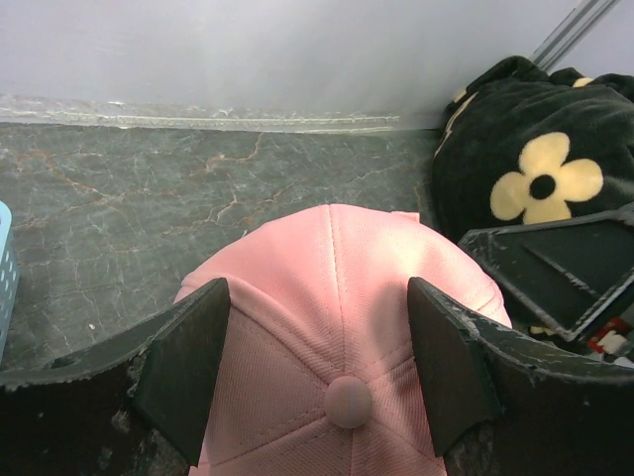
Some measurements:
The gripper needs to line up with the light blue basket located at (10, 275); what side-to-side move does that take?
Roughly 0.221 m left.
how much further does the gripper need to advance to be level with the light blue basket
Approx. 0.075 m.
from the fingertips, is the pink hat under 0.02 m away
No
